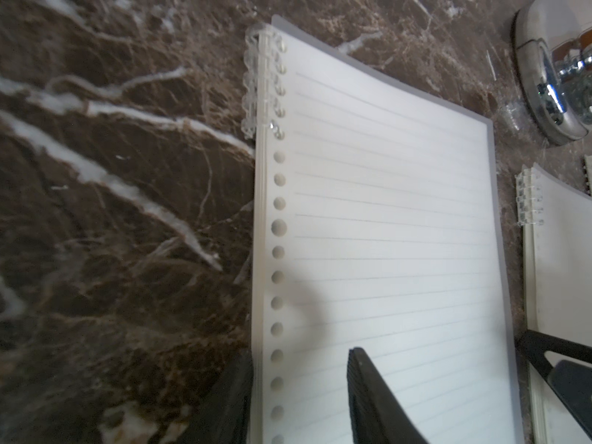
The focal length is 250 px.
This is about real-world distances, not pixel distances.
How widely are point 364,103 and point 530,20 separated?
24.3 centimetres

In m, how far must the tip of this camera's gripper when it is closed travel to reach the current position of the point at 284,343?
0.01

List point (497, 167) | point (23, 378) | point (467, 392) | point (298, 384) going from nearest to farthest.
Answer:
point (23, 378) < point (298, 384) < point (467, 392) < point (497, 167)

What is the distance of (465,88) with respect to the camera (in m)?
0.20

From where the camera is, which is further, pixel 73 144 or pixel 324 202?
pixel 324 202

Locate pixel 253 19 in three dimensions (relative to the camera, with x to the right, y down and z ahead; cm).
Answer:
(-2.0, -8.9, 11.7)

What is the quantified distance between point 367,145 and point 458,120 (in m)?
0.10

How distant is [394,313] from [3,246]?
6.05 inches

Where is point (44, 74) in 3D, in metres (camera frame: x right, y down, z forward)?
(-0.081, -0.045, 0.081)

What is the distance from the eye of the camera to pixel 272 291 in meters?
0.10

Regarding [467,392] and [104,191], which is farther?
[467,392]

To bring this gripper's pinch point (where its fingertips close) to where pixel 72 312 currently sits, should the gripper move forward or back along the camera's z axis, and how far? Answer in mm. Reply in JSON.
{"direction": "back", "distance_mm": 18}

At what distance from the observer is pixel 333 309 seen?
11.6cm

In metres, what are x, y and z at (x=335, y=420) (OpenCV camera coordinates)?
(0.017, 0.082, 0.110)

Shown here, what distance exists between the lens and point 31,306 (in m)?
0.07

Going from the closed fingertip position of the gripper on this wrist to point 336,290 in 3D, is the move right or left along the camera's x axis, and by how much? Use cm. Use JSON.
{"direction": "right", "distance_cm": 1.8}

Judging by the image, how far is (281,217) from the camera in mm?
110

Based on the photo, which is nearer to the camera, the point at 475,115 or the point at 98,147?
the point at 98,147

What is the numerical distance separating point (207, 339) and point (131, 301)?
0.095 feet

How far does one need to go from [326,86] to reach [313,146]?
0.111ft

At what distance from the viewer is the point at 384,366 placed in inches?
4.90

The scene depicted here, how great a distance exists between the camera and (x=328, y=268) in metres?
0.12

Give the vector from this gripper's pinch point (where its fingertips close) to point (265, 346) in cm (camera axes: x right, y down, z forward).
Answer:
(-1.3, -0.3, 0.6)

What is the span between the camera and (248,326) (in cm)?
10.1

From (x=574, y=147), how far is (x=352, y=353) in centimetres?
39.0

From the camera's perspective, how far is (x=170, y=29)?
0.10 metres

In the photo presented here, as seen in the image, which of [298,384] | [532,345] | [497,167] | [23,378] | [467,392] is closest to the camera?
[23,378]
